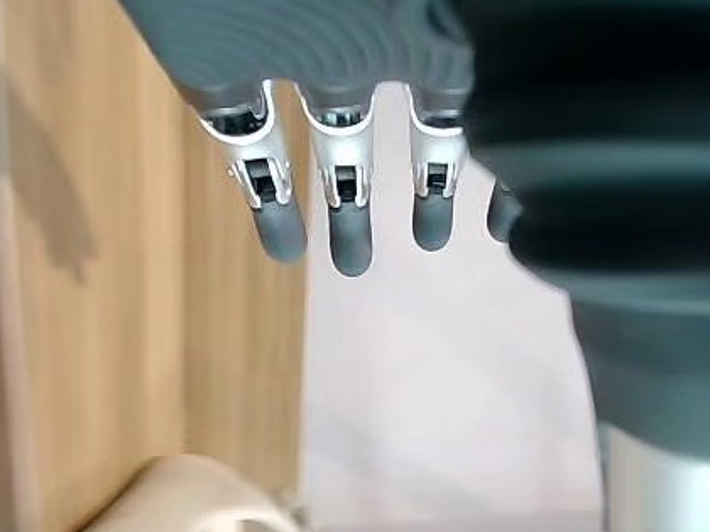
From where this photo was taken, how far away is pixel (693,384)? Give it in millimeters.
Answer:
Approximately 60 mm
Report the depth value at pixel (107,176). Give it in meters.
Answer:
Approximately 0.181 m
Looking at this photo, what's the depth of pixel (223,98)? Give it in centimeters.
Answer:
Approximately 9.2 cm
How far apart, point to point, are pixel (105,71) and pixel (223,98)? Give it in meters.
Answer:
Approximately 0.106 m
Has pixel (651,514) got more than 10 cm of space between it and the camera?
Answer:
No
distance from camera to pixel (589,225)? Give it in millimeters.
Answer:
Approximately 59 mm
